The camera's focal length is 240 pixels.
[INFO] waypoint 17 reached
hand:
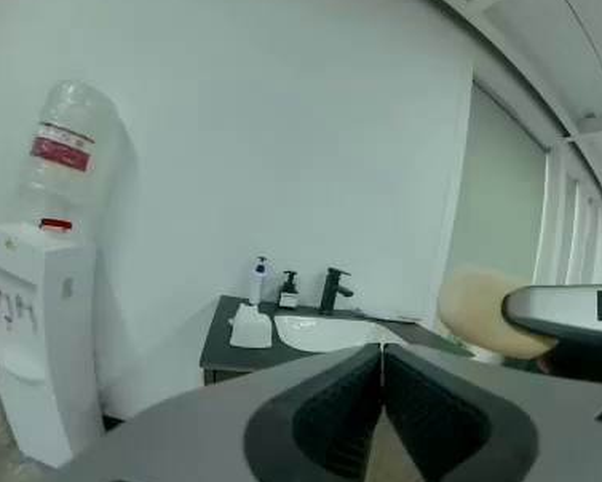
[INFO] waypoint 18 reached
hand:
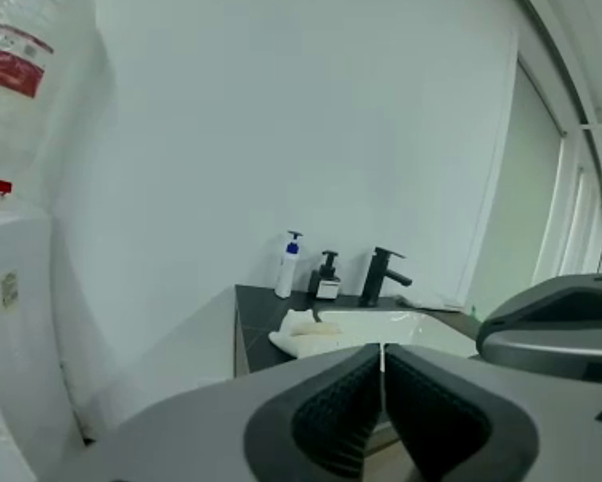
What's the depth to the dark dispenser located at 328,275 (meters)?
about 0.67 metres
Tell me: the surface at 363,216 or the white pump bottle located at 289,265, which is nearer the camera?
the white pump bottle located at 289,265
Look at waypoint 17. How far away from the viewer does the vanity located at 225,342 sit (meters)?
about 0.56 metres
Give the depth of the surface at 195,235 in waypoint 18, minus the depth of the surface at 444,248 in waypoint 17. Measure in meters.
-0.50 metres
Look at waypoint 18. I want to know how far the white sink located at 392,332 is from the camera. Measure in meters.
about 0.68 metres
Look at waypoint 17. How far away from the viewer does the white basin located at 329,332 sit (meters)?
about 0.87 metres
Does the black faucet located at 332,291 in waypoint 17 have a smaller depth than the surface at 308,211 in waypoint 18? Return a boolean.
false
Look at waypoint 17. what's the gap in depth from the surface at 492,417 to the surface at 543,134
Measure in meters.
about 1.42 metres
